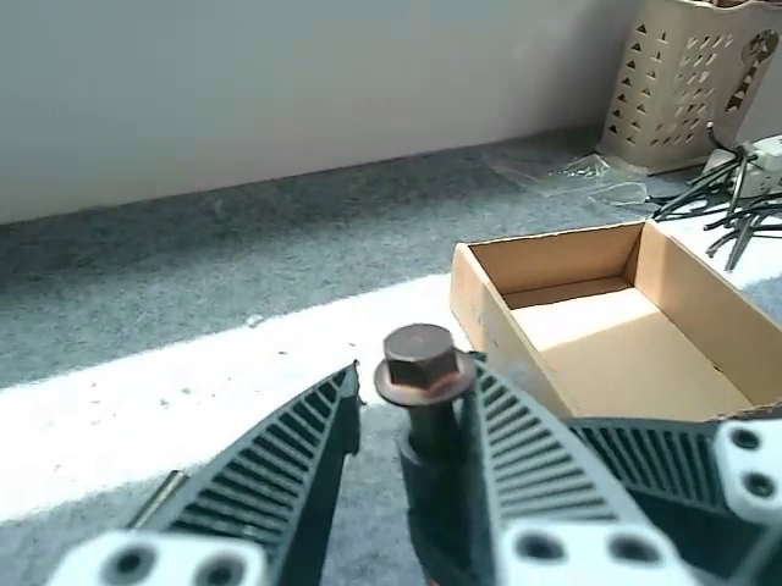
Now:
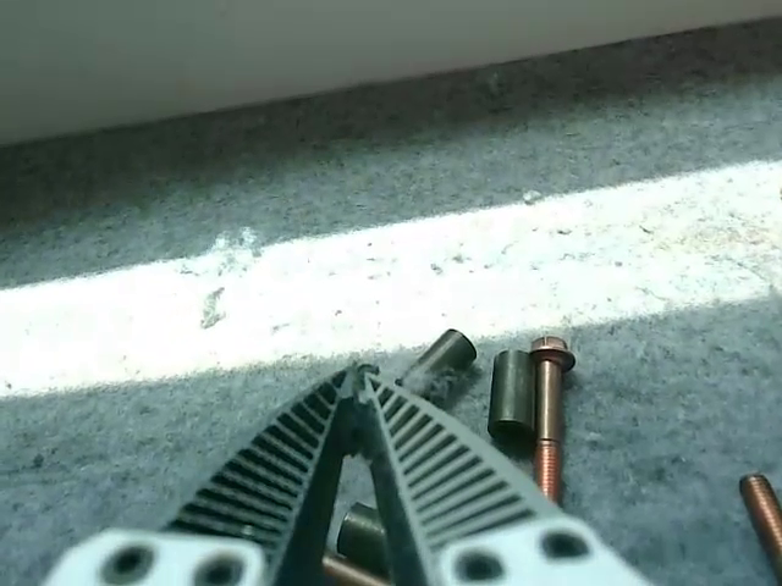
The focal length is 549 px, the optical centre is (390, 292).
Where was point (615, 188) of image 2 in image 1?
[326, 306]
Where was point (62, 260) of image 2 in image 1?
out of view
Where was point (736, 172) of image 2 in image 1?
[416, 286]
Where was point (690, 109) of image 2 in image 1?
[384, 230]
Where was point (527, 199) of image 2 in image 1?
[250, 323]
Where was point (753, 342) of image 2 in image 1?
hidden
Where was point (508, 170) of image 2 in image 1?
[235, 294]
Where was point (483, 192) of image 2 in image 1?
[210, 318]
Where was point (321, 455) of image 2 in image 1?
on the gripper
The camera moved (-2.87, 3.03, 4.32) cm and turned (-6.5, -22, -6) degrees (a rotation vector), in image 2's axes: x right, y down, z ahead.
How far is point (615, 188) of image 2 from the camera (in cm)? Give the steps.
In image 1: (326, 306)
Lens distortion: small
Without the rotation = (326, 306) rotated by (6.5, 22, 6) degrees = (543, 247)
Shift in x = 543 - 615 = -72 px
Pixels from centre = 543 - 390 = 153 px
Depth = (focal length × move right - pixels from centre × move ahead) / shift = (549 × (-2.87) - 153 × 4.32) / (-72) = (-1575.63 - 660.96) / (-72) = -2236.59 / (-72) = 31.1 cm
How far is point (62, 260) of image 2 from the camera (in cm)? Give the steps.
In image 1: out of view, so can't triangulate
Estimated depth ≈ 33.1 cm
